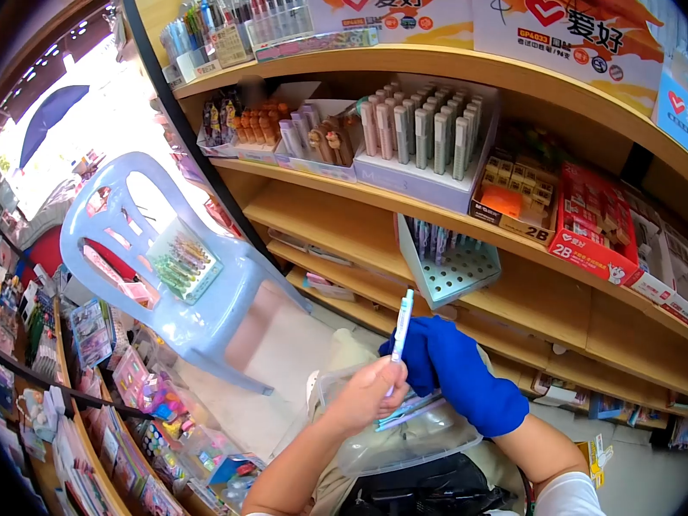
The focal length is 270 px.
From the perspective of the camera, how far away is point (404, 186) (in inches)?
12.59

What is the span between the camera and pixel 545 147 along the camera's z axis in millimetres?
313

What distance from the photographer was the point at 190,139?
540 millimetres

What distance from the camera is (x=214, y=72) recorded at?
13.46 inches

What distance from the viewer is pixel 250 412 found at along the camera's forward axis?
33.56 inches

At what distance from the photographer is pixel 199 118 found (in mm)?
536

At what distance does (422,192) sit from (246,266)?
1.733 ft

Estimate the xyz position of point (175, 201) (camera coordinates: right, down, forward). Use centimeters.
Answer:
(-54.2, -18.1, 71.1)

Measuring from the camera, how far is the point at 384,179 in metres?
0.333

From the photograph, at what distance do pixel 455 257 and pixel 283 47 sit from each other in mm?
429

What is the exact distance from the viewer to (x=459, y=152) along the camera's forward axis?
24.6cm

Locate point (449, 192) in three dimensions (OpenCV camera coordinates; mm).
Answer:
(122, -77, 286)

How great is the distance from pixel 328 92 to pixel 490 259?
1.725 feet

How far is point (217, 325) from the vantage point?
61.4 centimetres

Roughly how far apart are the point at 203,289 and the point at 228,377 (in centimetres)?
27.2

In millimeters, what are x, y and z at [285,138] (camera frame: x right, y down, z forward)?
(-98, -197, 399)

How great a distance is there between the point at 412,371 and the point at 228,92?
638 mm

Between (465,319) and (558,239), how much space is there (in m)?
0.419
